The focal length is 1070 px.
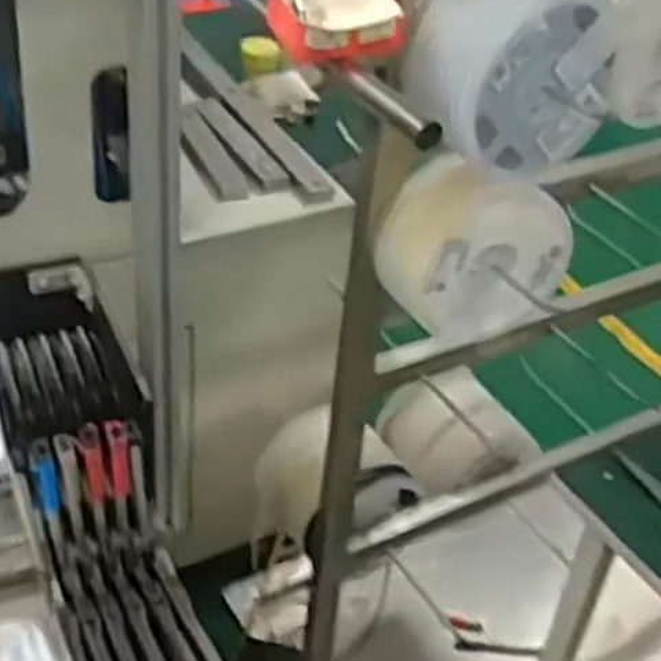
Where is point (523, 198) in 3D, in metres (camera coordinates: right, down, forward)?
(0.183, -0.126, 1.015)

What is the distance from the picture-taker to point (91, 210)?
1.28 metres

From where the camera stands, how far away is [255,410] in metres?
1.65

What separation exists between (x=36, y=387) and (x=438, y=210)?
0.40 metres

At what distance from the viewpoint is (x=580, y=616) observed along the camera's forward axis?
1.20 meters

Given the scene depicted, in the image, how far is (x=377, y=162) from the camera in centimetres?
101.3

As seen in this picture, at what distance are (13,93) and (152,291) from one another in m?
0.41

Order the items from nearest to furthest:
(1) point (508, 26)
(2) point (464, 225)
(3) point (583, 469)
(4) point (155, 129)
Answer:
(4) point (155, 129), (1) point (508, 26), (2) point (464, 225), (3) point (583, 469)

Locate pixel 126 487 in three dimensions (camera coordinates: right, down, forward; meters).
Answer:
(-0.156, 0.120, 0.824)

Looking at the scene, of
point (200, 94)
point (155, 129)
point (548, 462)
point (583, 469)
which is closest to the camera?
point (155, 129)

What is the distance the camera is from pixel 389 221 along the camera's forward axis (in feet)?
3.40

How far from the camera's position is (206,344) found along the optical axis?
1.60 meters

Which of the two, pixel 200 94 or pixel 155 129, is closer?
pixel 155 129

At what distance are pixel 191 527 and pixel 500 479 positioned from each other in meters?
0.50

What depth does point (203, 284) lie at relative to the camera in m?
1.56

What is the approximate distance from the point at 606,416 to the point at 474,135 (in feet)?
2.81

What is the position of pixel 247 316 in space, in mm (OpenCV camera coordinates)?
(-123, -21, 1590)

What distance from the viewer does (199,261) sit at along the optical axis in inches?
60.69

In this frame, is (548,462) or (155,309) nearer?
(155,309)

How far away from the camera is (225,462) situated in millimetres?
1673

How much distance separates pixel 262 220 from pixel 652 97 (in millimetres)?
611

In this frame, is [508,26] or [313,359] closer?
[508,26]

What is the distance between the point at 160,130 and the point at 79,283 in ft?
1.10
